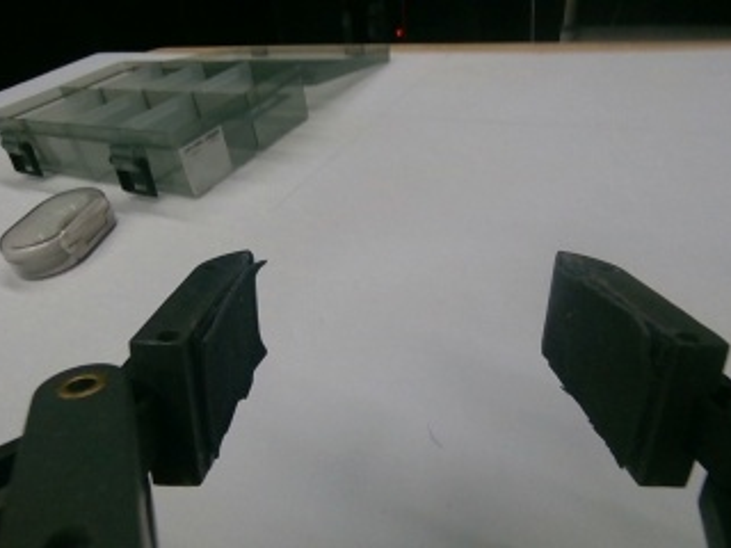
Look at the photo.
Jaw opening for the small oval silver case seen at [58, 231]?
Maybe 2.3 inches.
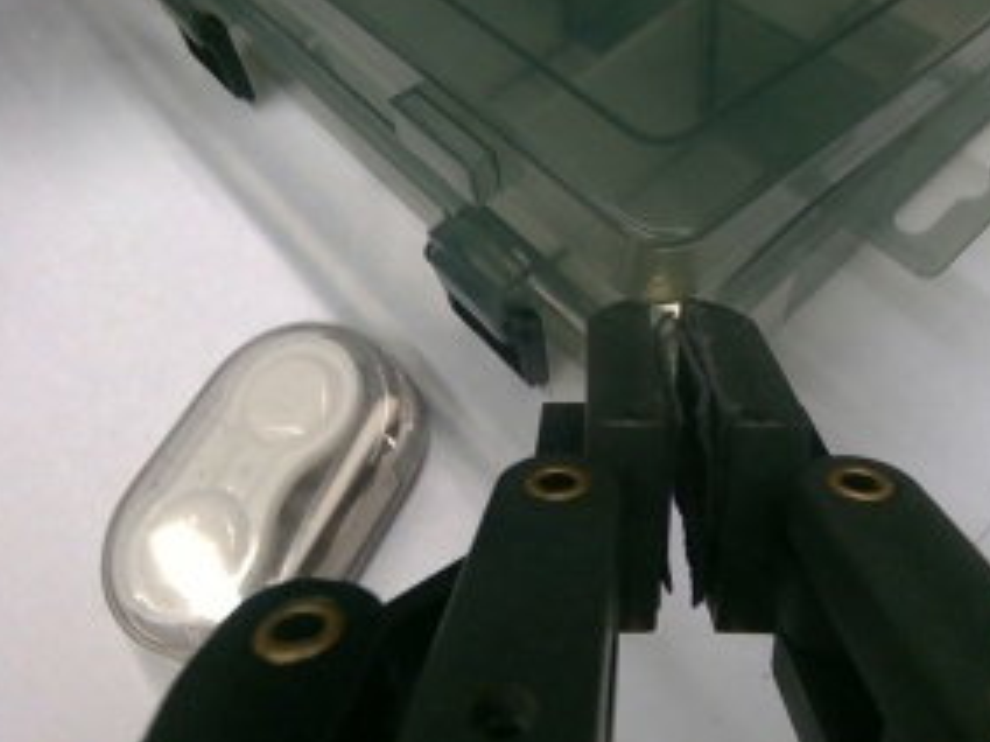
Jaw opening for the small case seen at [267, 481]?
Maybe 1.7 inches.
